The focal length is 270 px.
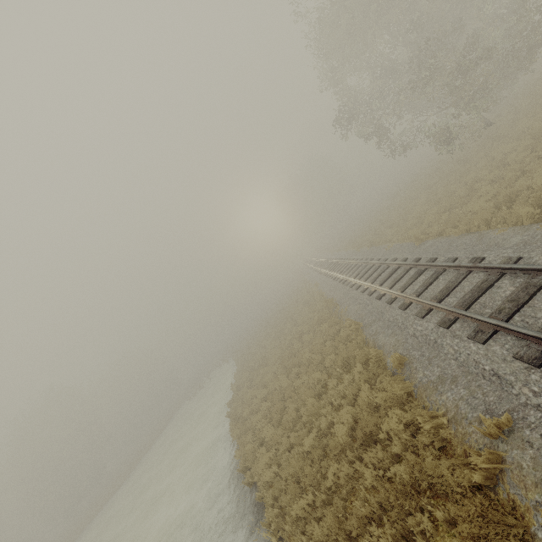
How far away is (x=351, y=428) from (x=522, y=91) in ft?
94.7

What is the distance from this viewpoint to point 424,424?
5.41 meters

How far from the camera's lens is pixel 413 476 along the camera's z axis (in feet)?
15.3

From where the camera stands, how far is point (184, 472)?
18.8 m

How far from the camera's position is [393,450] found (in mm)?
5867

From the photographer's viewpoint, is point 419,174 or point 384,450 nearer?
point 384,450

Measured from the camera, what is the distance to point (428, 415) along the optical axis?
5.47 m

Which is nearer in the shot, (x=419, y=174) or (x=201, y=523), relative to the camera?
(x=201, y=523)

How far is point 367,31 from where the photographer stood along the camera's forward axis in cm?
1914

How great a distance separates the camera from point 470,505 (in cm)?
375

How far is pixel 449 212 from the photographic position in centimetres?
1431

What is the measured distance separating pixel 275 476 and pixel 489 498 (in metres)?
6.35

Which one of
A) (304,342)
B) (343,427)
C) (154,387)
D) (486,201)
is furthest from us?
(154,387)

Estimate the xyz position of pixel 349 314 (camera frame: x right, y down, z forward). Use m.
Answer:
(4.03, 2.24, 13.93)

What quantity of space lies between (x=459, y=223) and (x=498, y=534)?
10899 millimetres

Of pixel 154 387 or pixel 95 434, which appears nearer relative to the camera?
pixel 95 434

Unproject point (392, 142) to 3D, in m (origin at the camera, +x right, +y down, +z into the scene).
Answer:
(10.92, -11.53, 24.34)

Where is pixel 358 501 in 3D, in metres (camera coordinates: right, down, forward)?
(1.71, 4.50, 5.28)

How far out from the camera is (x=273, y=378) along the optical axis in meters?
16.3

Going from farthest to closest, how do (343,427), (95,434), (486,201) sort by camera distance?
(95,434), (486,201), (343,427)

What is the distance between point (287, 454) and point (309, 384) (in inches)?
119
